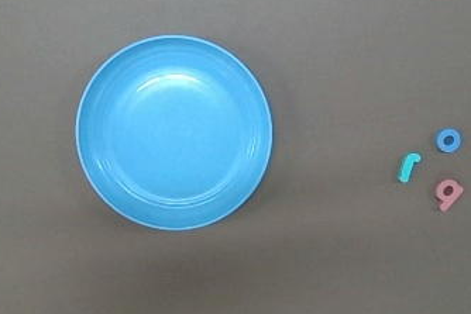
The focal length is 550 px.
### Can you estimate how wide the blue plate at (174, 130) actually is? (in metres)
0.195 meters.

